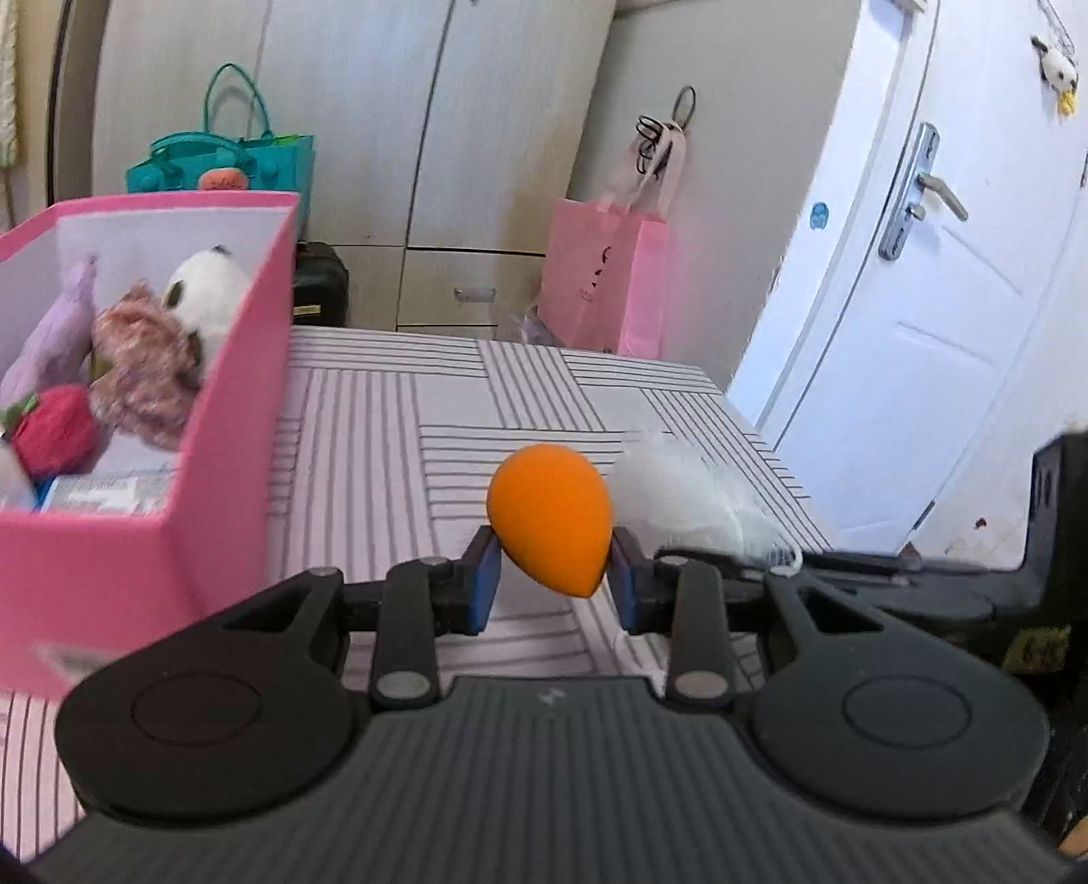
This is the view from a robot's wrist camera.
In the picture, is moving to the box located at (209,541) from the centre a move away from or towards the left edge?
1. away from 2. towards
2
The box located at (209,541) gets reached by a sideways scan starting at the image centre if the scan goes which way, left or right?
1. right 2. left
2
